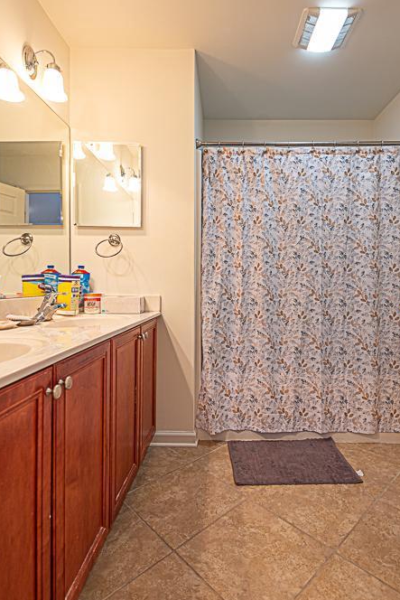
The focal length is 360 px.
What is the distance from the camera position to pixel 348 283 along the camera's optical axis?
2.36m

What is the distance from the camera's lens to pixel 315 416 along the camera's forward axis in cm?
238

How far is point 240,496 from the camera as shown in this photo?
1.76 meters

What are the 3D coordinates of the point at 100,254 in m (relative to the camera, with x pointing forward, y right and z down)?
(2.37, -0.65, -0.30)

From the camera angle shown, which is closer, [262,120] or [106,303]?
[106,303]

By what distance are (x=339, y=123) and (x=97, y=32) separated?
2.12m

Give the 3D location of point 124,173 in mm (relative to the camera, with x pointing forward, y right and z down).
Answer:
(2324, -482, -803)

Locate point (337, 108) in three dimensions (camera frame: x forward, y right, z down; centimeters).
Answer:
(301, 115, -160)

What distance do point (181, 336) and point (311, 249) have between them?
1.03 m

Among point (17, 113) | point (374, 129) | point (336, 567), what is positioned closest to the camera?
point (336, 567)

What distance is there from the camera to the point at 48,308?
1635mm

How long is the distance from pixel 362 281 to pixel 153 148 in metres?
1.61

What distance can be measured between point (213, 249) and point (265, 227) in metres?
0.37

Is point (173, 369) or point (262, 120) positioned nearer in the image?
point (173, 369)

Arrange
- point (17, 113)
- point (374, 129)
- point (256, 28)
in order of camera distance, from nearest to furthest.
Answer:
1. point (17, 113)
2. point (256, 28)
3. point (374, 129)

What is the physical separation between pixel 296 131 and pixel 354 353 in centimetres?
207

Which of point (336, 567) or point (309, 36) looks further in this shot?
point (309, 36)

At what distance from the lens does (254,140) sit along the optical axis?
3244mm

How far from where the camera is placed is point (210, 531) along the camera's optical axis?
1.50 meters

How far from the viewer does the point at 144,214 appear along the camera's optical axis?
236 cm

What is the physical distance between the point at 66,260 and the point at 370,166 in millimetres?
2047

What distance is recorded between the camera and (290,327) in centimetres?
237

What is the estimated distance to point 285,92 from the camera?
2.76 metres
